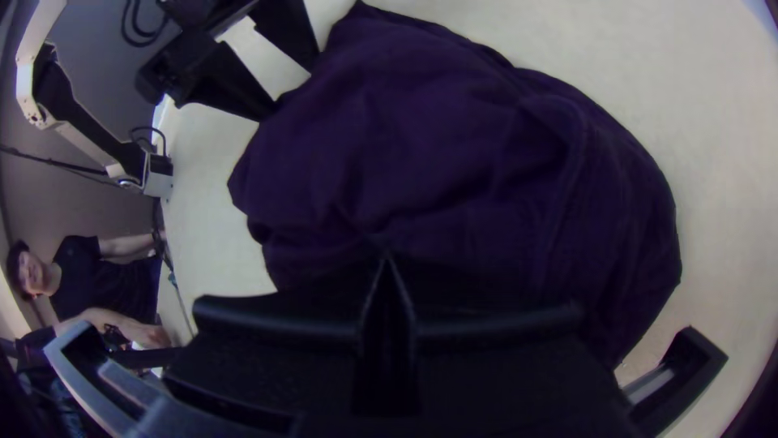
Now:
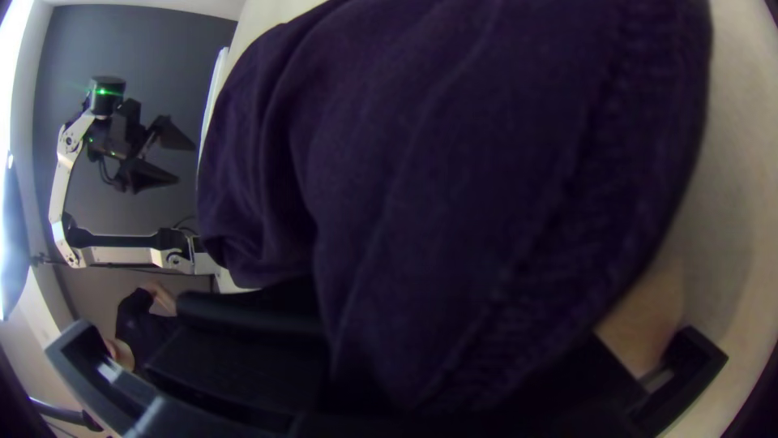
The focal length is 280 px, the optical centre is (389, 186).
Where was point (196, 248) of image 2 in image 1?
[152, 167]
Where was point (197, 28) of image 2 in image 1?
out of view
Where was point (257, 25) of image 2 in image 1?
out of view
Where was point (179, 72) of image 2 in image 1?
out of view
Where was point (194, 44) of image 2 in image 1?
out of view
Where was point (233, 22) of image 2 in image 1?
out of view
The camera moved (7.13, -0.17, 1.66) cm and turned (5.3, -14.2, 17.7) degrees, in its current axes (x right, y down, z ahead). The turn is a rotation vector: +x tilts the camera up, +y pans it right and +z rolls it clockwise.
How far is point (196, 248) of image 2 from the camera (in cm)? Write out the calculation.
Same point in image 1: (152, 167)
Lens distortion: too large to triangulate
Depth by eye ≈ 46.7 cm
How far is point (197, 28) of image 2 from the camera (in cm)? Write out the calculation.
Same point in image 1: out of view, so can't triangulate
Depth by eye ≈ 106.8 cm
